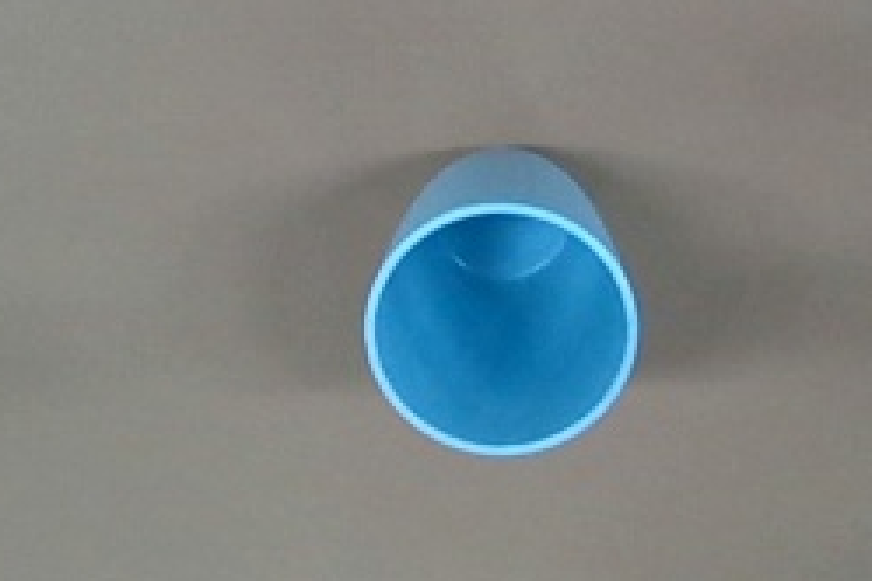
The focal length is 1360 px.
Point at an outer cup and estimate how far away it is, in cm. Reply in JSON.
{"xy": [502, 313], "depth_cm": 47.3}
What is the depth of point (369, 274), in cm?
49.4
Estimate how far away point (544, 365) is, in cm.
43.5
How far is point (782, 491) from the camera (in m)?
0.52
